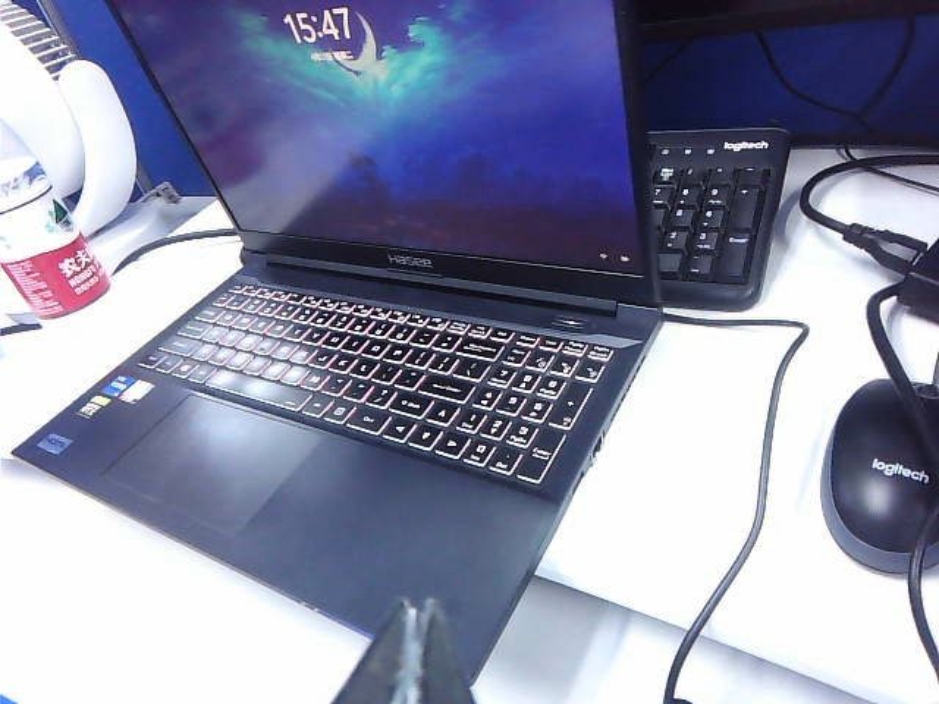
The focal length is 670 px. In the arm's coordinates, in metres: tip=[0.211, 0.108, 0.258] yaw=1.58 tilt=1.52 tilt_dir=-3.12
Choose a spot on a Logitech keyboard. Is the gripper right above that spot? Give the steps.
Logitech keyboard: at (713, 211)
Going straight down, the gripper lands: below the image
Gap right in the image ≈ 0.136 m
Gap up in the image ≈ 0.362 m
Image right, in the arm's axes = (cos(yaw), sin(yaw)) = (cos(1.58), sin(1.58)) = (-0.009, 1.000)
Image up, in the arm's axes = (-sin(yaw), cos(yaw)) = (-1.000, -0.009)
Move = gap right × image right + gap up × image up = 0.136 × (-0.009, 1.000) + 0.362 × (-1.000, -0.009) = (-0.363, 0.133) m
Target = tip + move = (0.211, 0.108) + (-0.363, 0.133) = (-0.152, 0.241) m
Distance to move = √((-0.363)² + 0.133²) = 0.387 m
Lined up (within 0.02 m)? 0.387 ≥ 0.02, so no
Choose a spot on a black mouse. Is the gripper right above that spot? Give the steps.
Black mouse: at (883, 475)
Going straight down, the gripper lands: below the image
Gap right in the image ≈ 0.143 m
Gap up in the image ≈ 0.138 m
Image right, in the arm's axes = (cos(yaw), sin(yaw)) = (cos(1.58), sin(1.58)) = (-0.009, 1.000)
Image up, in the arm's axes = (-sin(yaw), cos(yaw)) = (-1.000, -0.009)
Move = gap right × image right + gap up × image up = 0.143 × (-0.009, 1.000) + 0.138 × (-1.000, -0.009) = (-0.139, 0.142) m
Target = tip + move = (0.211, 0.108) + (-0.139, 0.142) = (0.072, 0.250) m
Distance to move = √((-0.139)² + 0.142²) = 0.199 m
Lined up (within 0.02 m)? 0.199 ≥ 0.02, so no
